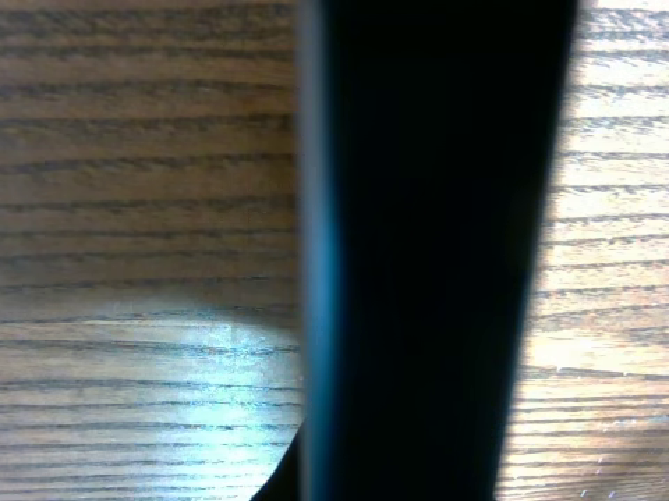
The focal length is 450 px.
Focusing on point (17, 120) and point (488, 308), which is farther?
point (488, 308)

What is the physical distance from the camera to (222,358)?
10.3cm

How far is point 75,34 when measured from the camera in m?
0.074

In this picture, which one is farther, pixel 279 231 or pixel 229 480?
pixel 229 480

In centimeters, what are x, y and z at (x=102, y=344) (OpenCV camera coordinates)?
(-4.8, 2.0, 9.6)

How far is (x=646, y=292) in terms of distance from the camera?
4.62 inches

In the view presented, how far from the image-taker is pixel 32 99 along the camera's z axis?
7.7 centimetres

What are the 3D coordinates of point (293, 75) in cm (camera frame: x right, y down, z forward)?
(-0.7, -3.1, 8.1)

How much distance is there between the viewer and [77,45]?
7.4cm

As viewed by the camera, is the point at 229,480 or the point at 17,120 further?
the point at 229,480

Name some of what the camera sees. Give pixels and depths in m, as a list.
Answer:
- phone [434,251]: 0.096 m

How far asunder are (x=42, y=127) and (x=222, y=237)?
35 mm

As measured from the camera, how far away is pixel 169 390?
0.340 ft

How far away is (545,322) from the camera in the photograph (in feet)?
0.378

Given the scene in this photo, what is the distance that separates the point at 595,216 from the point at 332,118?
0.068m

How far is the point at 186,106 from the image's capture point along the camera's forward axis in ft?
0.265

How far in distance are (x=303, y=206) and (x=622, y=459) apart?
0.466 feet
